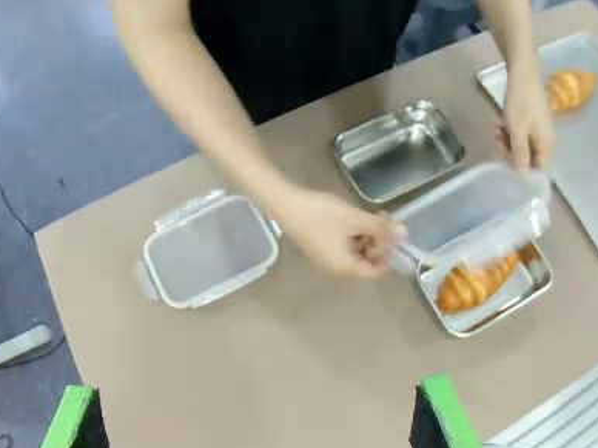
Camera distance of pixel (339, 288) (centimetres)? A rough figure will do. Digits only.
81

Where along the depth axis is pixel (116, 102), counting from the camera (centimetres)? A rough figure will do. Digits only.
202

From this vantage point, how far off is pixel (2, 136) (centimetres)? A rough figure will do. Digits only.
198

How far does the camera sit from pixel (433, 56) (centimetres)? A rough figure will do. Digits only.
97

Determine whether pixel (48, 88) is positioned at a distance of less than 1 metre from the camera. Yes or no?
no

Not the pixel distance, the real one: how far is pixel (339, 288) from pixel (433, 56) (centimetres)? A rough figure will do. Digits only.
47

